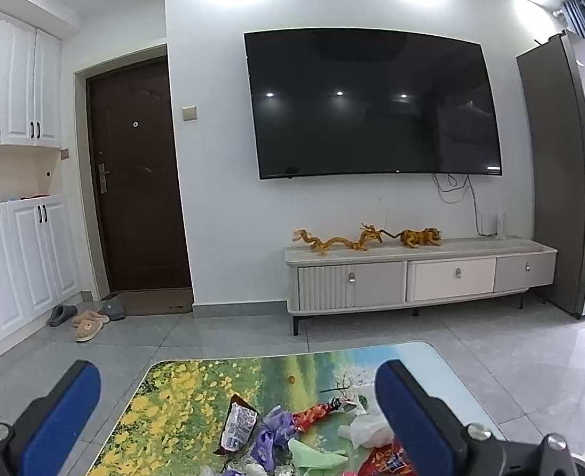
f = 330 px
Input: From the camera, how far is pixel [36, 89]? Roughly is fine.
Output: about 177 cm
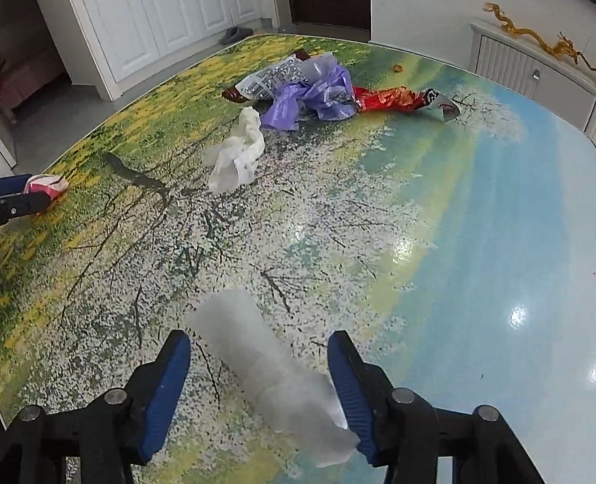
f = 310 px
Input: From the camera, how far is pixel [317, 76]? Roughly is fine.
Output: about 23 cm
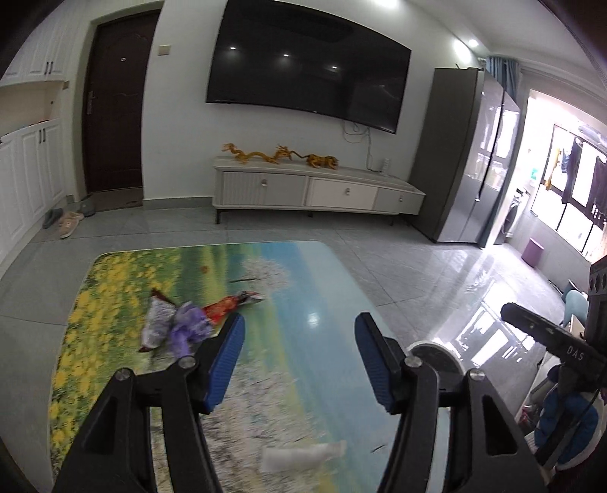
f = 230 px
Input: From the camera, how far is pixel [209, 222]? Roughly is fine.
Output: about 155 cm
